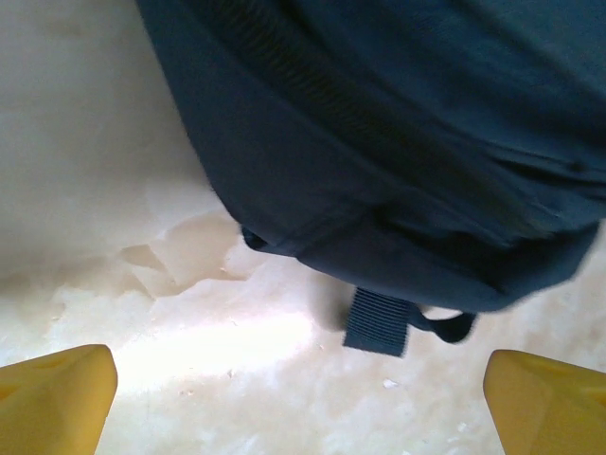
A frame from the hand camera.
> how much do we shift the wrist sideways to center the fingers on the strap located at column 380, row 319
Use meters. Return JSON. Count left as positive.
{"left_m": -0.03}
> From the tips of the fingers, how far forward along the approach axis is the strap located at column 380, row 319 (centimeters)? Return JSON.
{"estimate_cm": 5}
